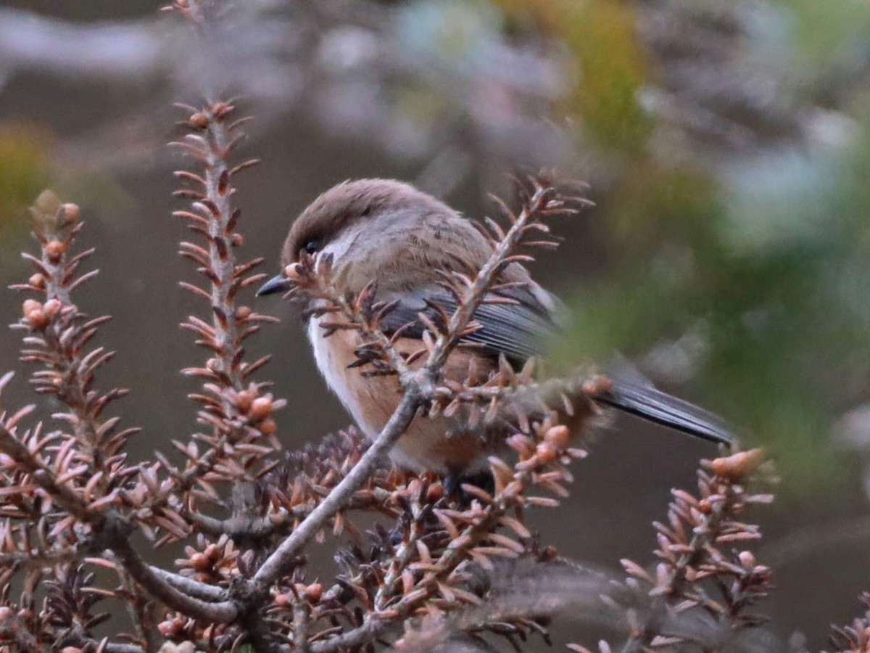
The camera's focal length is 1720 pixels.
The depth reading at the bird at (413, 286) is 43.8 cm.
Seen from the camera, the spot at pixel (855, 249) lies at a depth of 23.5 cm.
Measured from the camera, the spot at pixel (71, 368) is 29.6 cm away.
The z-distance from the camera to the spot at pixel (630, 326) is 24.1 cm.
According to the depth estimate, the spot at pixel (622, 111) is 25.1 cm from the camera.
